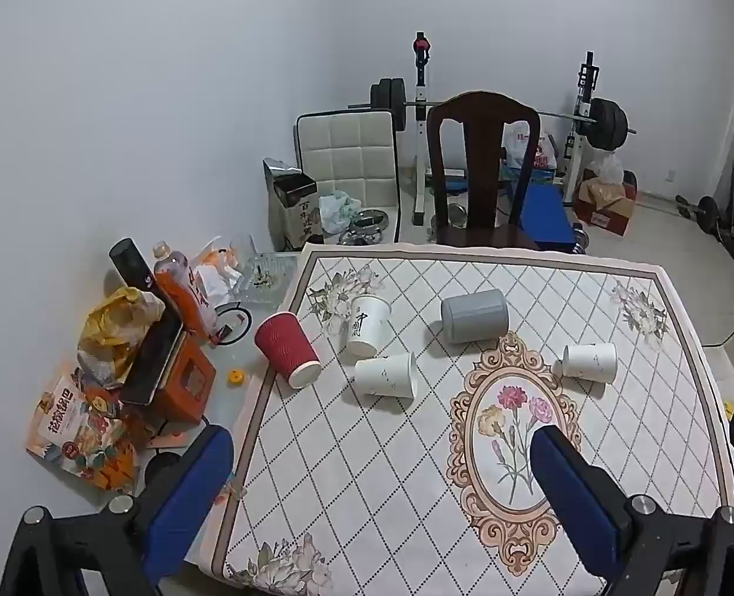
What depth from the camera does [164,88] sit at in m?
0.61

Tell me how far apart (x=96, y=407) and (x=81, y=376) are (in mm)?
58

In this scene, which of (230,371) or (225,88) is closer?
(230,371)

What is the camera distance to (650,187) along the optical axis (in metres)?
2.14

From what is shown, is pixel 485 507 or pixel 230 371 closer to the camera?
pixel 485 507

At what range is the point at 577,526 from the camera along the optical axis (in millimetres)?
72

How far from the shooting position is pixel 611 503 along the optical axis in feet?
0.21

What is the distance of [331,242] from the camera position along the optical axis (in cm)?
138.1

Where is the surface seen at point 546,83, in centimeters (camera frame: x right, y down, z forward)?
(112.8, -139.5, 181.3)

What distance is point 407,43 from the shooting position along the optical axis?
1.79 meters

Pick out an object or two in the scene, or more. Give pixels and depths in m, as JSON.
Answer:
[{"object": "white speckled cup", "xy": [386, 374], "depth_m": 0.529}, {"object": "dark wooden chair", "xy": [480, 170], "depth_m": 1.249}, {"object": "patterned tablecloth", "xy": [377, 482], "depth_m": 0.470}, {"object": "grey cup", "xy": [474, 315], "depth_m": 0.573}, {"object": "red ribbed paper cup", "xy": [287, 350], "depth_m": 0.571}]

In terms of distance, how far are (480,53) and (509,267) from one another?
179.6 centimetres

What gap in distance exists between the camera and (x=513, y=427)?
502 mm

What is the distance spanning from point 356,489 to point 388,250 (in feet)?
1.74

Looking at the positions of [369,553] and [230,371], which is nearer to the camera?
[369,553]

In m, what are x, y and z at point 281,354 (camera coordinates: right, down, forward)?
(-0.138, 0.090, 0.569)

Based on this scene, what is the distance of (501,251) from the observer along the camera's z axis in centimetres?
78.7

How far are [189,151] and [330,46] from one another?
141.0cm
